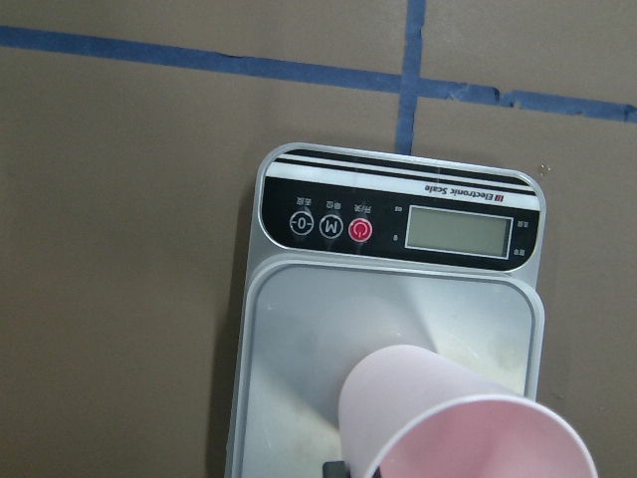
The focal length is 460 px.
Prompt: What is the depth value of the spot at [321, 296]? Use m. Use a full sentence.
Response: The depth of the spot at [321, 296] is 0.22 m.

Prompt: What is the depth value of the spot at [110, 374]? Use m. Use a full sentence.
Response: The depth of the spot at [110, 374] is 0.24 m.

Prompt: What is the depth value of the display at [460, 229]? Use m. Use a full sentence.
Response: The depth of the display at [460, 229] is 0.23 m.

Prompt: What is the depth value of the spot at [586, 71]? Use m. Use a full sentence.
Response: The depth of the spot at [586, 71] is 0.26 m.

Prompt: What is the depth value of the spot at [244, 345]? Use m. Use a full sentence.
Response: The depth of the spot at [244, 345] is 0.22 m.

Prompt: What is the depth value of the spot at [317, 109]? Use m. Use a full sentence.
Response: The depth of the spot at [317, 109] is 0.24 m.

